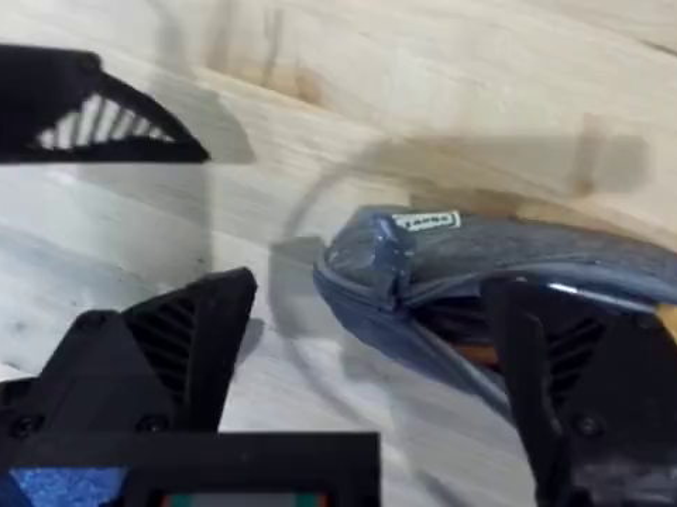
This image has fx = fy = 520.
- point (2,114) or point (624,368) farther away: Point (2,114)
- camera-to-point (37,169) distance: 34.0 cm
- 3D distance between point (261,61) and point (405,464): 26.4 cm
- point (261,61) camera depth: 30.8 cm
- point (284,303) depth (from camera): 32.6 cm
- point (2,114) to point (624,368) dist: 21.6 cm
